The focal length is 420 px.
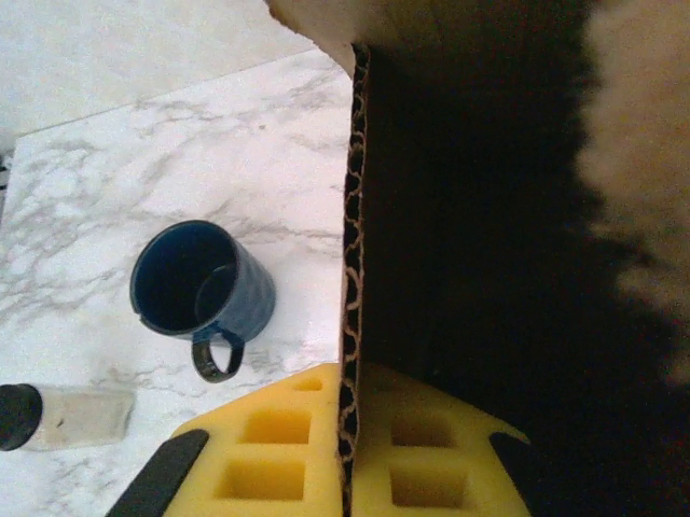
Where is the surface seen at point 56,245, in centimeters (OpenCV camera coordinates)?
(-31.6, -1.3, 46.0)

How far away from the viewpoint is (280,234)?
1.320ft

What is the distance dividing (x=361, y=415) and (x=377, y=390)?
0.44 inches

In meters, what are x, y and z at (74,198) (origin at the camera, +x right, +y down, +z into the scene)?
(-0.307, -0.066, 0.478)

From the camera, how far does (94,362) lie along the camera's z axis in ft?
1.308

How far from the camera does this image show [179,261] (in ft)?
1.165

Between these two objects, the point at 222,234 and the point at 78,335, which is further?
the point at 78,335

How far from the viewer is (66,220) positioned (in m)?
0.469

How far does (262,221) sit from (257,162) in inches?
2.76

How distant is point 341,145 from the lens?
423 millimetres

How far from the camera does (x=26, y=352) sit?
41.9cm

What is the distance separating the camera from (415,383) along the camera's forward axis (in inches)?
3.16

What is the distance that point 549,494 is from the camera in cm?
5.1

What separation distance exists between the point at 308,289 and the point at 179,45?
302 millimetres

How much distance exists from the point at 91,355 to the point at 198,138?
0.250m

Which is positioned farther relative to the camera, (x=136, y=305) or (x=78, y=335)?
(x=78, y=335)

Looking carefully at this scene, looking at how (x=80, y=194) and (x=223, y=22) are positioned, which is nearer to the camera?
(x=223, y=22)

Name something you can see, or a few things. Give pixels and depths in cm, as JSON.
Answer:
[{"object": "blue mug", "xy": [201, 290], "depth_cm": 39.1}]
